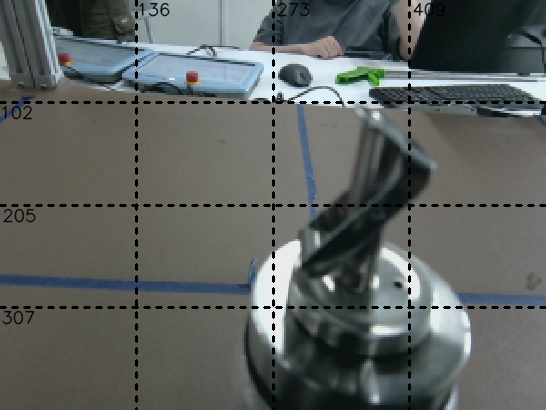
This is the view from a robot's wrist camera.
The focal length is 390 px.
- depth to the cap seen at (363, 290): 8.8 cm
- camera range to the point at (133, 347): 26.2 cm
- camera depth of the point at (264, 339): 8.7 cm
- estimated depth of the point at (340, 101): 93.0 cm
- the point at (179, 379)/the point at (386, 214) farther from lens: The point at (179, 379)
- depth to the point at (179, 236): 35.6 cm
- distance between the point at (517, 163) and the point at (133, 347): 51.8 cm
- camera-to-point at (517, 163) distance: 52.7 cm
